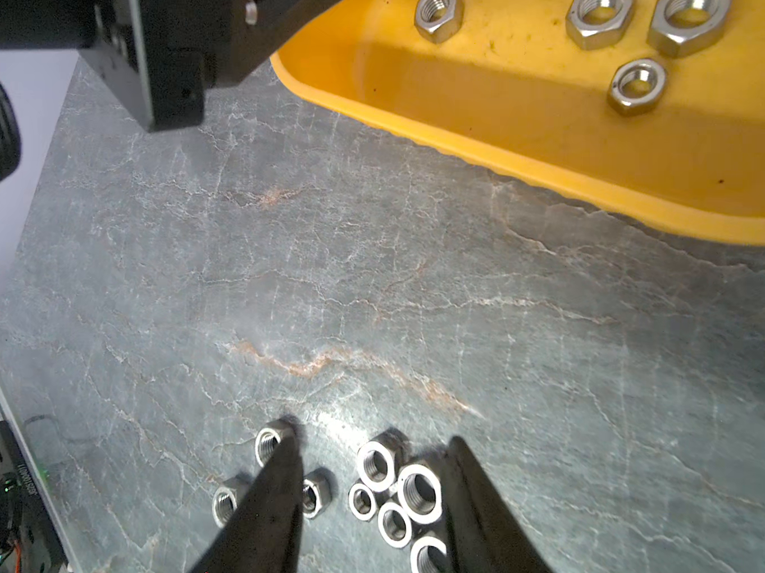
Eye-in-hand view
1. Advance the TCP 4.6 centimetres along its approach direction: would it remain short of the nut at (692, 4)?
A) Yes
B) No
A
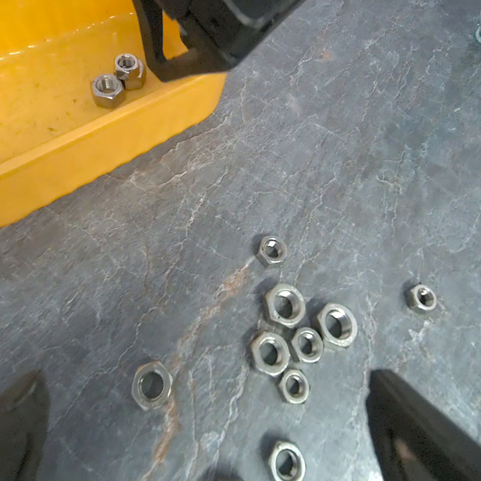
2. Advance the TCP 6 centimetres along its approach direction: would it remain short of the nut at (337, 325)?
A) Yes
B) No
A
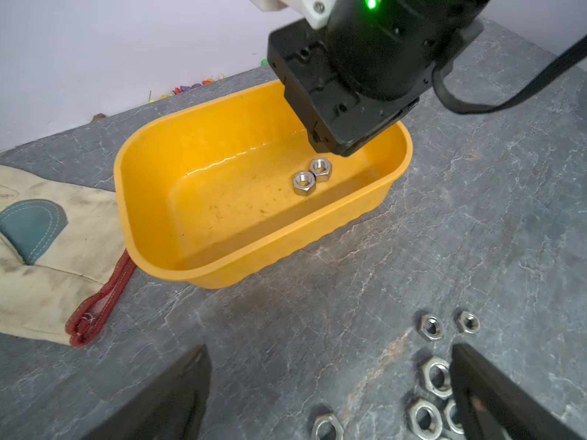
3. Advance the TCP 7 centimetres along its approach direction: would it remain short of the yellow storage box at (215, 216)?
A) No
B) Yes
B
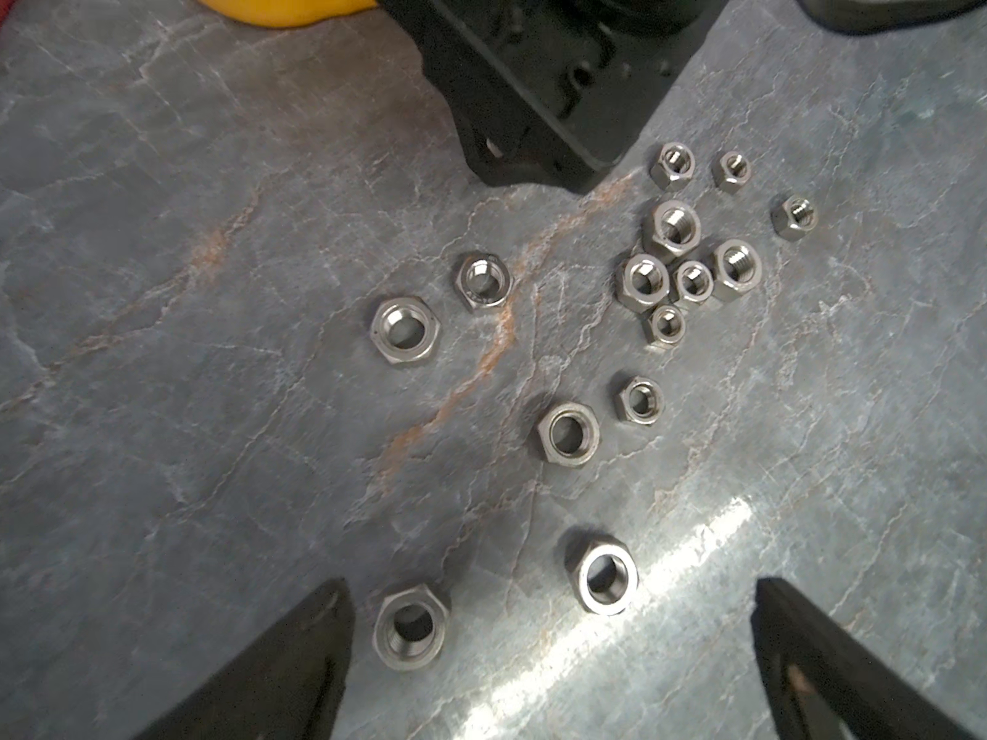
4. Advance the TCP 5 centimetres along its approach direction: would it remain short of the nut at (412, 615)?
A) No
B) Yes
A
